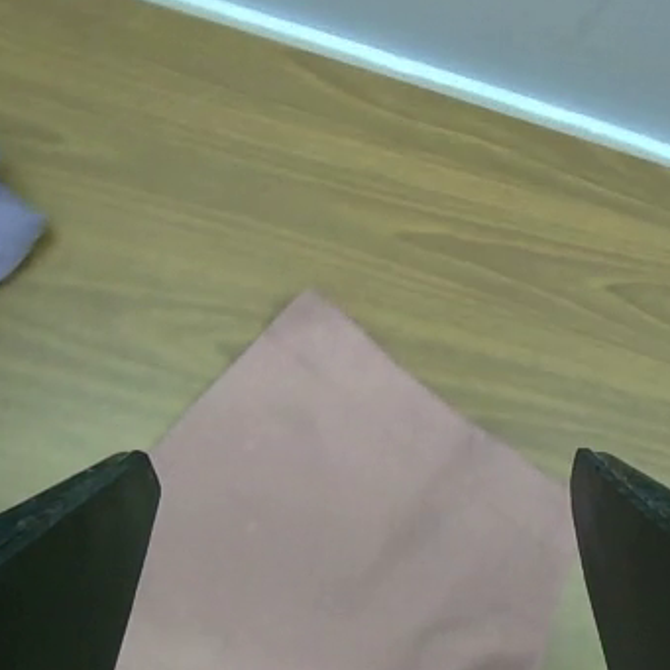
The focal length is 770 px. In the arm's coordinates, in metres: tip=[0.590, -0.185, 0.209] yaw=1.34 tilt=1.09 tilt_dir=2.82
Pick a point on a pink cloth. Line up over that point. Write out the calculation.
Pink cloth: at (358, 558)
Going straight down, the gripper lands at: (308, 500)
Error right in the picture: about 0.021 m
Error up in the picture: about -0.025 m
Picture right, in the arm's axes = (cos(yaw), sin(yaw)) = (cos(1.34), sin(1.34)) = (0.229, 0.973)
Picture up, in the arm's axes = (-sin(yaw), cos(yaw)) = (-0.973, 0.229)
Move = error right * picture right + error up * picture up = 0.021 * (0.229, 0.973) + (-0.025) * (-0.973, 0.229) = (0.029, 0.015) m
Goal = tip + move = (0.590, -0.185) + (0.029, 0.015) = (0.619, -0.170) m
Distance to move = sqrt(0.029^2 + 0.015^2) = 0.033 m
Already lined up (within 0.02 m)? 0.033 >= 0.02, so no
